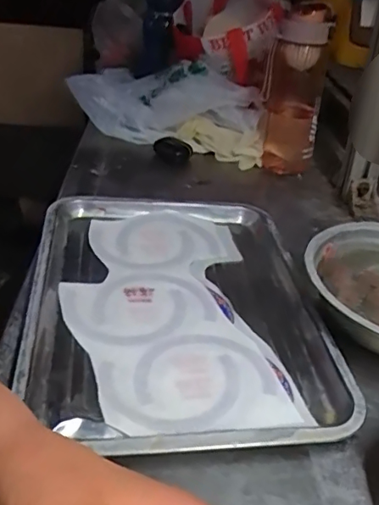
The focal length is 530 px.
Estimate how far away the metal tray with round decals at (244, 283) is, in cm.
49.7
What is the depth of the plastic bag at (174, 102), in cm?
83.8
